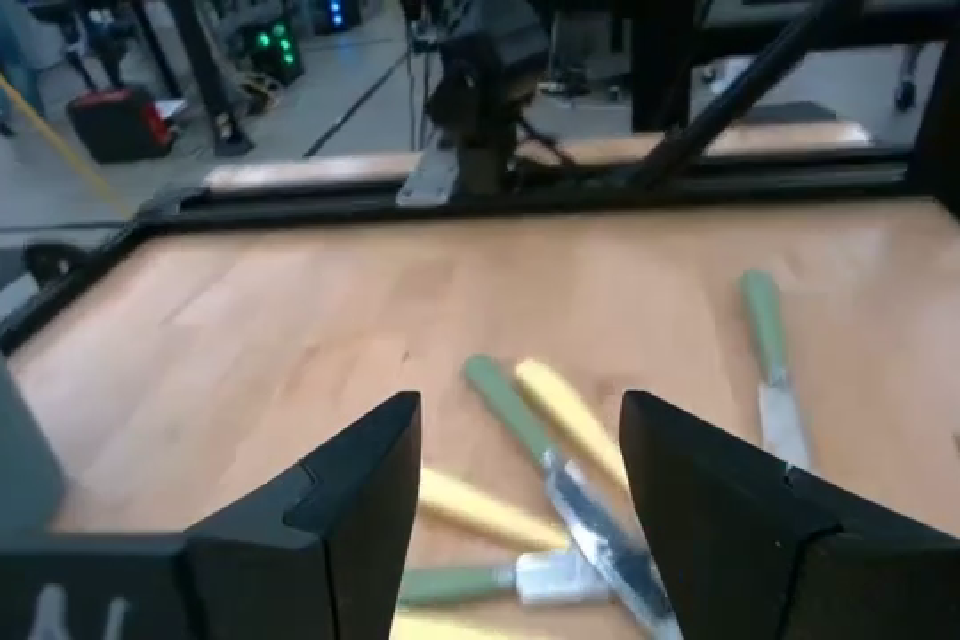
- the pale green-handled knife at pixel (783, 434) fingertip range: 0.236 m
